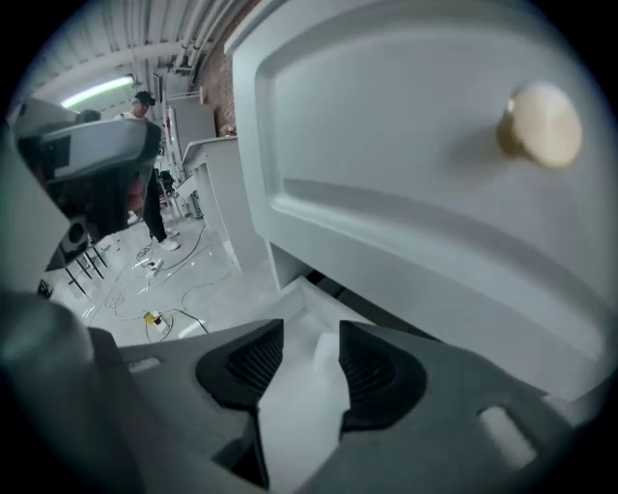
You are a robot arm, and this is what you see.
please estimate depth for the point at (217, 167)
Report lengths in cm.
Roughly 56.3 centimeters from the viewpoint.
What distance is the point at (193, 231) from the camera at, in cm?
Maybe 128.2 centimeters.
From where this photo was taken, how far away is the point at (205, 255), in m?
About 0.912 meters from the camera.
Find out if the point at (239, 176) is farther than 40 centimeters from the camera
Yes
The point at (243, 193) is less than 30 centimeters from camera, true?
No
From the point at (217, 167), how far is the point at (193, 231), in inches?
~42.5 inches
